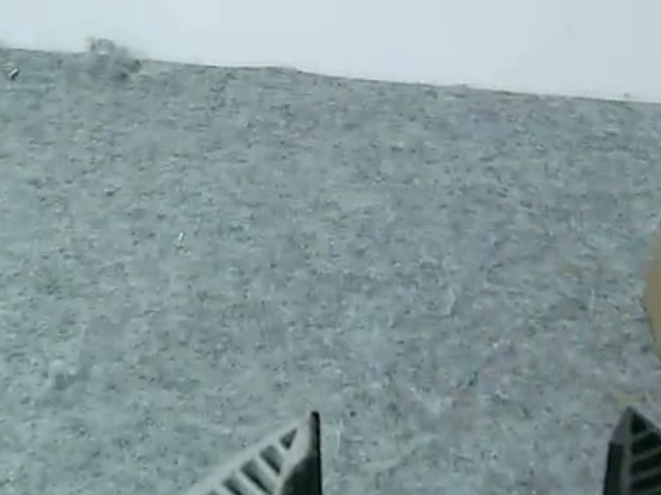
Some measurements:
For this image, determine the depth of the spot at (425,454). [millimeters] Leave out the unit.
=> 248
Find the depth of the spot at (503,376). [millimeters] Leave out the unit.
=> 268
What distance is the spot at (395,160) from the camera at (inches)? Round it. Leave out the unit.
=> 14
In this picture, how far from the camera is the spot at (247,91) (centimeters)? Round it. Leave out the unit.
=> 39
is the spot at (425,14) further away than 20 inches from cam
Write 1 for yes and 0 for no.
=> 0
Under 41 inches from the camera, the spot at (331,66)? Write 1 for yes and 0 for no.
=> 1
